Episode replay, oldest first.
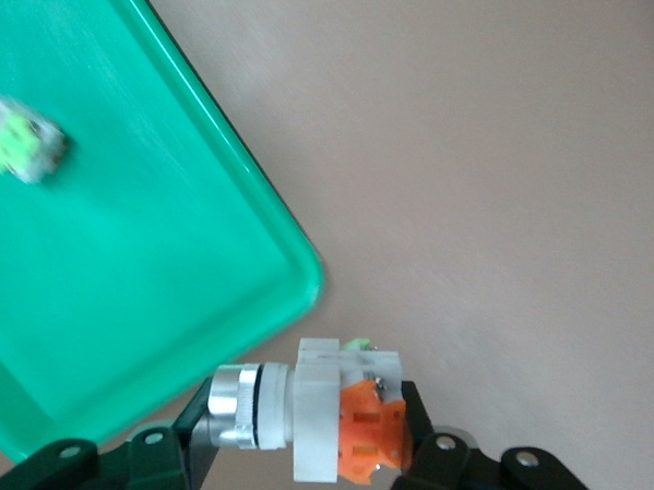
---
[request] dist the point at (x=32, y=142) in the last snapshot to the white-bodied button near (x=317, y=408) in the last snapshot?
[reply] 24.3 cm
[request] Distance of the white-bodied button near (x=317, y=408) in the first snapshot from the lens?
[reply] 12.1 cm
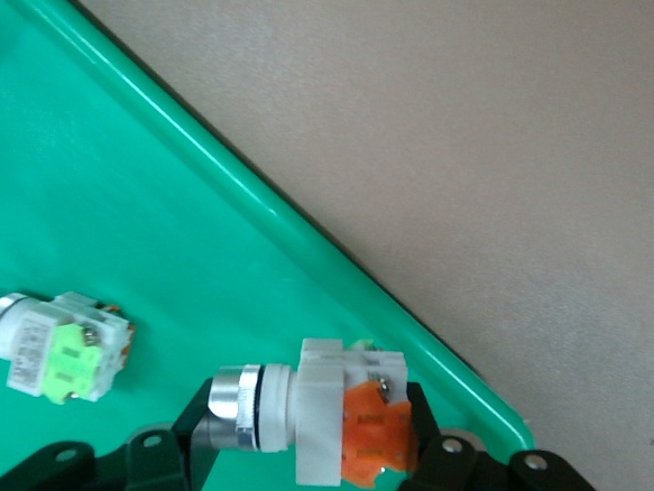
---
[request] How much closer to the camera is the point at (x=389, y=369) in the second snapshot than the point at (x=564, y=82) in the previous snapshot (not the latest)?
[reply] 15.1 cm
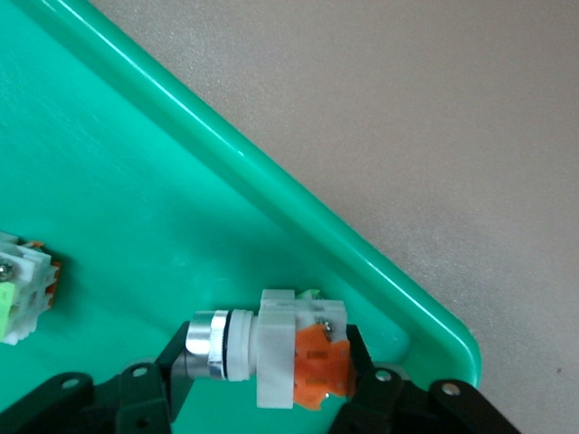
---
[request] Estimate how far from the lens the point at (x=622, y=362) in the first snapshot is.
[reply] 31.1 cm
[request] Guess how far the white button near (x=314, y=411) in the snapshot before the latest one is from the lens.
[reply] 12.2 cm
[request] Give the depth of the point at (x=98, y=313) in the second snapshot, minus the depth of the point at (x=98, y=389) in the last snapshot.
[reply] 8.7 cm
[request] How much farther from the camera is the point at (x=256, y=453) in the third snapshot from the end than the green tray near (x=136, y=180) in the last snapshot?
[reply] 16.1 cm
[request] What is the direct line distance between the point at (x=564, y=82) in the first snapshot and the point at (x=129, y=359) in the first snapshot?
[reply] 35.7 cm
